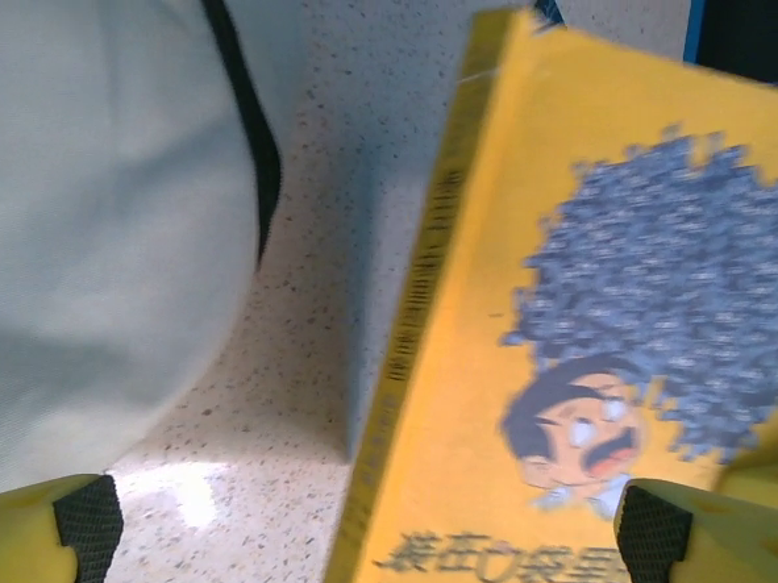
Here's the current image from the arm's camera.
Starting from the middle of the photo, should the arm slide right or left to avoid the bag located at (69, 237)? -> Right.
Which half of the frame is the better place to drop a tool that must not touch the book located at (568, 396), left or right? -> Left.
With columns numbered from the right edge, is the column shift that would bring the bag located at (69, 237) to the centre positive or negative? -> Negative.
